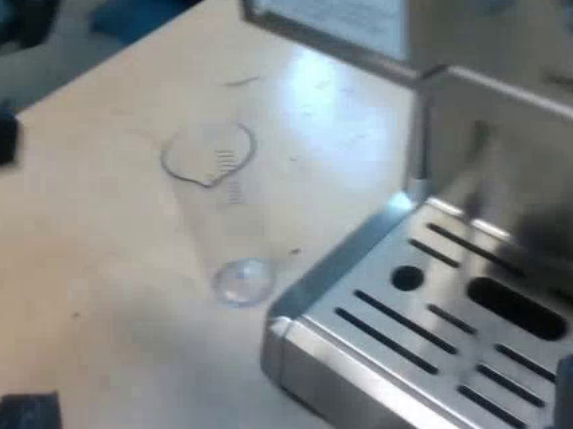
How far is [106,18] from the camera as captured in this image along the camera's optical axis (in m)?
2.355

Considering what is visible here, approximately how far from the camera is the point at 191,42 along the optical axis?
29.45 inches

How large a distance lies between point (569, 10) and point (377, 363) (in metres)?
0.232

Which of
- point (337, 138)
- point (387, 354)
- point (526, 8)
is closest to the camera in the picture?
point (526, 8)

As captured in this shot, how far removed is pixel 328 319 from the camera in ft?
1.409

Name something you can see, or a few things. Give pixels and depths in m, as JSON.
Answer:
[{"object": "espresso machine", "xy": [497, 318], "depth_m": 0.417}]

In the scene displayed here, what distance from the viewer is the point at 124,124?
0.674 m

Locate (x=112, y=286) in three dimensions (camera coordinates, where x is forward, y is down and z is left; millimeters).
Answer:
(546, 48, 116)

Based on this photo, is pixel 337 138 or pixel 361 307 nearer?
pixel 361 307

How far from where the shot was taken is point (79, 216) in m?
0.600

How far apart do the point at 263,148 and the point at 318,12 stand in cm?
34.5

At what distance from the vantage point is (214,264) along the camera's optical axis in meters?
0.492

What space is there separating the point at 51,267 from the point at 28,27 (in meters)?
0.988

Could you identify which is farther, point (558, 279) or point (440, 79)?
point (558, 279)

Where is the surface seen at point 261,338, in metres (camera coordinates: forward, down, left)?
(0.497, 0.076, 0.016)

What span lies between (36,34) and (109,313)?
107.2 centimetres

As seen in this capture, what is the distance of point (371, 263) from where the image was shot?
0.454 meters

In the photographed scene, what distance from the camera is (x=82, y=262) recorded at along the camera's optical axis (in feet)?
1.855
